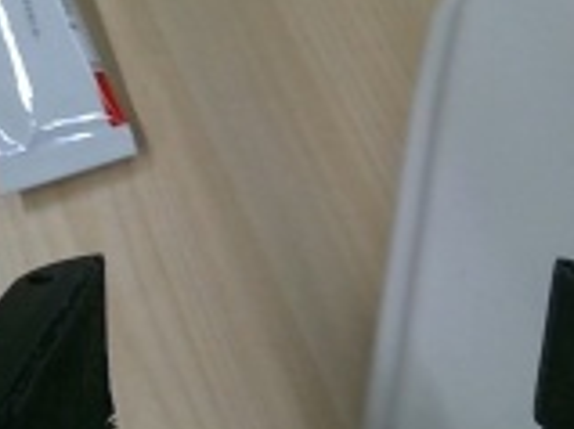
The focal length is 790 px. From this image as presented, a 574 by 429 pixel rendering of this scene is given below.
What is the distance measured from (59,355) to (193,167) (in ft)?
0.364

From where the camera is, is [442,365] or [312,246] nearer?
[442,365]

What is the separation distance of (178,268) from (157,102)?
1.68 inches

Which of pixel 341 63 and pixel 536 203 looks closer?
pixel 536 203

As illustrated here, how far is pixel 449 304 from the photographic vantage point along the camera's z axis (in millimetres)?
150

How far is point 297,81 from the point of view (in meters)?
0.193

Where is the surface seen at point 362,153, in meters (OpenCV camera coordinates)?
(0.018, -0.014, 0.186)

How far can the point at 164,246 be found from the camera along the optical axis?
184mm

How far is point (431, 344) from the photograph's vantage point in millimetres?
149

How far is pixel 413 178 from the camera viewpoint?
0.537 ft

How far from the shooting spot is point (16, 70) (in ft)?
0.615

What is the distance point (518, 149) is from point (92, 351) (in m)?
0.096

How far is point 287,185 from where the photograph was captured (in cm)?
18.5

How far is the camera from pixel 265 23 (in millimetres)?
198

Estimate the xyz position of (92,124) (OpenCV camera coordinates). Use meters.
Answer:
(-0.046, -0.021, 0.185)

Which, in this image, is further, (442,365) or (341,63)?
(341,63)

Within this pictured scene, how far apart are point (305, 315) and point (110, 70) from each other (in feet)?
0.262

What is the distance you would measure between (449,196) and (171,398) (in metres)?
0.075

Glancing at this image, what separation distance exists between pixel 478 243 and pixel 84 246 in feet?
0.300

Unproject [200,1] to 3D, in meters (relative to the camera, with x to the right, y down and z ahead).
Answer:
(-0.022, -0.054, 0.202)

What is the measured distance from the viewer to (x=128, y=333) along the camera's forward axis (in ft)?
0.586
